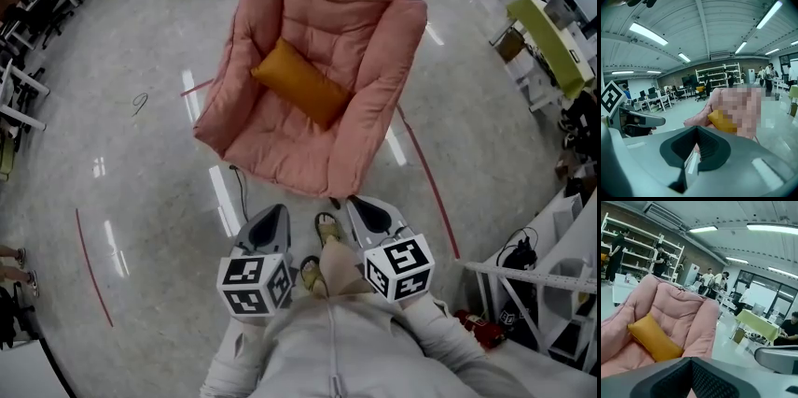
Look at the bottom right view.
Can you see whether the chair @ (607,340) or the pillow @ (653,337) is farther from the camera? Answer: The pillow.
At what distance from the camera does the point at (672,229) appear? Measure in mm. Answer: About 4065 millimetres.
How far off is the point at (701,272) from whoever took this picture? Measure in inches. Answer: About 219.4 inches.
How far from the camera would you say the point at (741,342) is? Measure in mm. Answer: About 2495 millimetres.
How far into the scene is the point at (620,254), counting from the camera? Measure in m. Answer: About 2.302 metres.
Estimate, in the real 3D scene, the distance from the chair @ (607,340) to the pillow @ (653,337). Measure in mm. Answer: About 247 millimetres.
